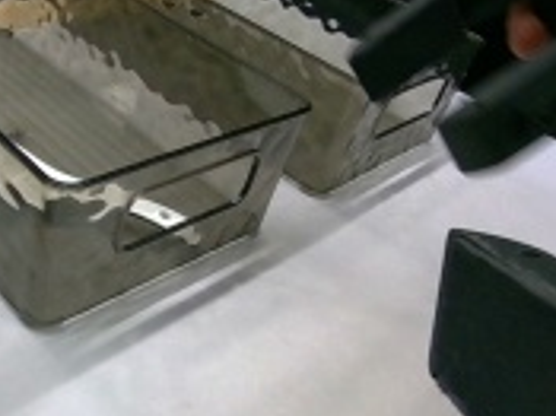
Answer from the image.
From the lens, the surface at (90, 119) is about 41.4 cm away.
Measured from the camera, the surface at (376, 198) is 44.3 cm away.
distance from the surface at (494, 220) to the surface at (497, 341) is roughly 39.0 cm
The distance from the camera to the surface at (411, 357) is 33.6 cm.
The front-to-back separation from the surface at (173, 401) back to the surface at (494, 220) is 19.7 cm.
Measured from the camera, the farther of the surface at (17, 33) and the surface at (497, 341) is the surface at (17, 33).
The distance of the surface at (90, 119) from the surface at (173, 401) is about 21.0 cm.
